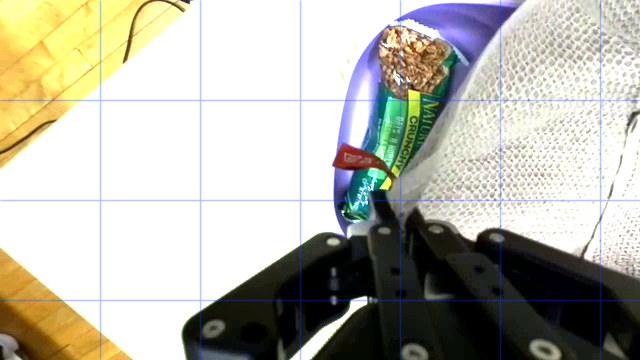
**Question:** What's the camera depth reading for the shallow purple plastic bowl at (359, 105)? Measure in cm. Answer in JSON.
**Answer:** {"estimate_cm": 25.1}

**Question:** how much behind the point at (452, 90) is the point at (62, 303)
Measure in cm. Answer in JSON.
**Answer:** {"estimate_cm": 90.6}

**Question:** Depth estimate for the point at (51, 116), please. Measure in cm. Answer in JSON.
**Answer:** {"estimate_cm": 98.5}

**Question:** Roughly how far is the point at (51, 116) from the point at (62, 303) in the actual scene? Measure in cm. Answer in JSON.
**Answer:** {"estimate_cm": 58.2}

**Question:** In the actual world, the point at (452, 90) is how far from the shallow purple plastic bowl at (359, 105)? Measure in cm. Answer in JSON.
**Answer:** {"estimate_cm": 6.0}

